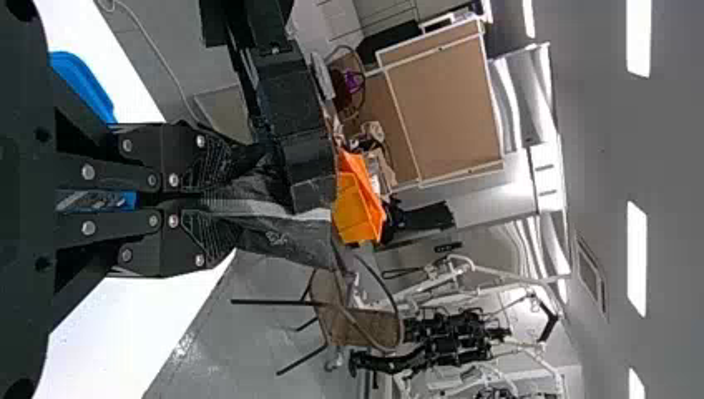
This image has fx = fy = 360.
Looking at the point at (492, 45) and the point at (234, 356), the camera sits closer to the point at (234, 356).
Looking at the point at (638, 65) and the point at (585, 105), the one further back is the point at (585, 105).
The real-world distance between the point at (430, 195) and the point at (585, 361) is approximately 3.58 m.
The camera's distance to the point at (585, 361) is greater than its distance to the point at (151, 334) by 5.07 m.
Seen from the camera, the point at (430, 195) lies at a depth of 5.51 m.
